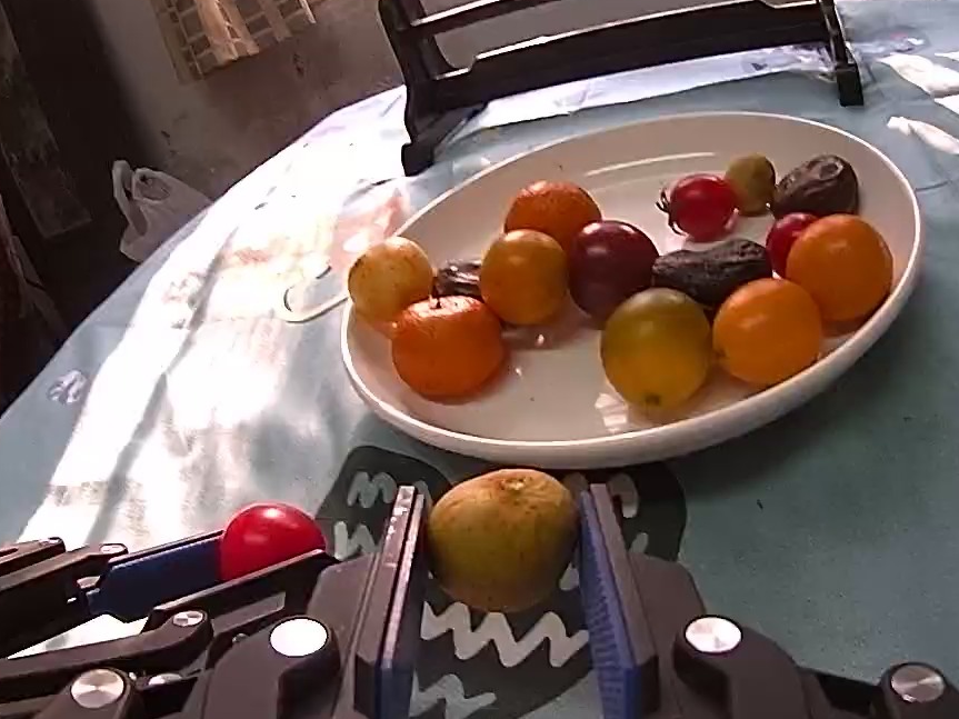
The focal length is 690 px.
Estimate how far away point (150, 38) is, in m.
1.377
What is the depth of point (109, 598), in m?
0.150
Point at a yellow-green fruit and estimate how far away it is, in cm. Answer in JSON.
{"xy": [501, 538], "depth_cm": 11.1}
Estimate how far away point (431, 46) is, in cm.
57.9
